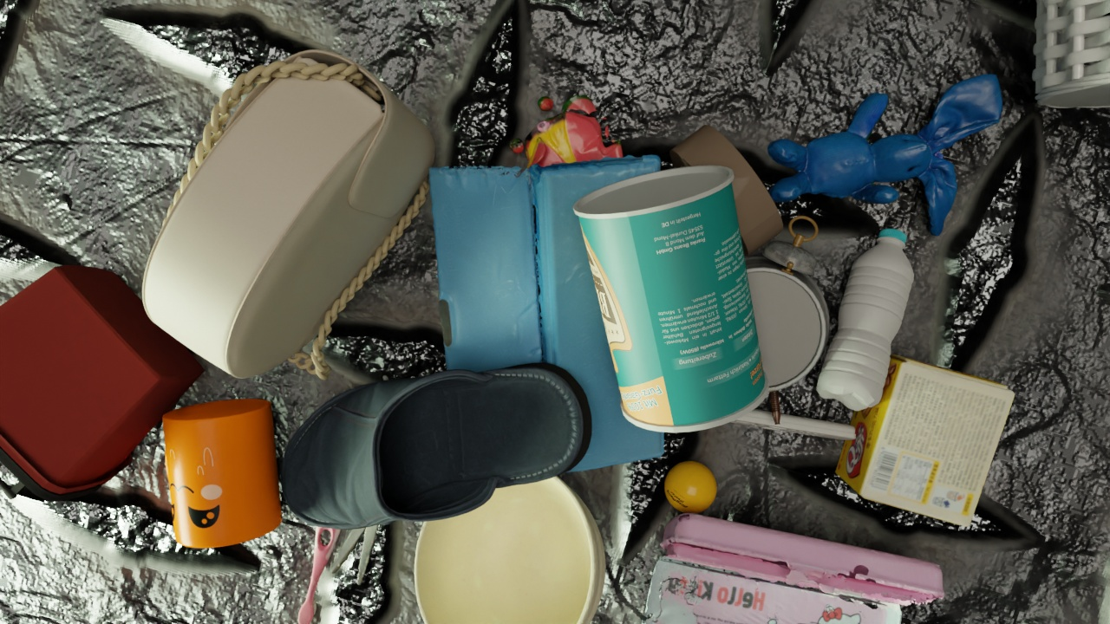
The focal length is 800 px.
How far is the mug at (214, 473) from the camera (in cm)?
62.4
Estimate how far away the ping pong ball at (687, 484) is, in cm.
61.6
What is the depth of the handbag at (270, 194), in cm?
52.6
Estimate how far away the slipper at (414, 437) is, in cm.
57.1
